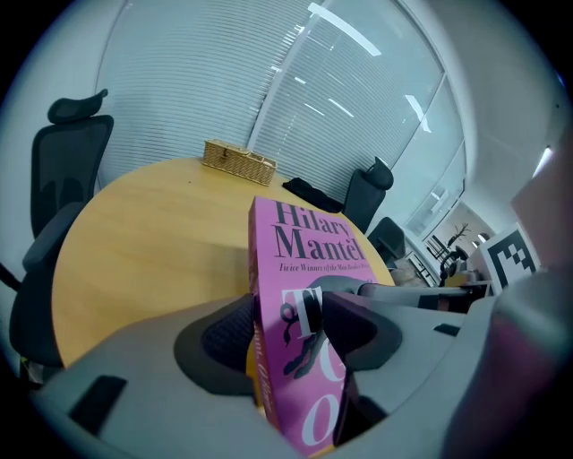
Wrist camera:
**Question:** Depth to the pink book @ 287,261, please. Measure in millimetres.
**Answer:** Around 108 mm.

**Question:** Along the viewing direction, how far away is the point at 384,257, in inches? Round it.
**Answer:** About 42 in.

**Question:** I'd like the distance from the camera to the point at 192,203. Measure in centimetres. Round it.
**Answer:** Roughly 29 cm from the viewpoint.

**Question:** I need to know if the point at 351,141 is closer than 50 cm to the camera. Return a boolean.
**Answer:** false

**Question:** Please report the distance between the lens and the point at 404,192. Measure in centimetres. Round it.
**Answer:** Estimated at 119 cm.

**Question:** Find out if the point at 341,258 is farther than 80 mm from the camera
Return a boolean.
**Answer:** true

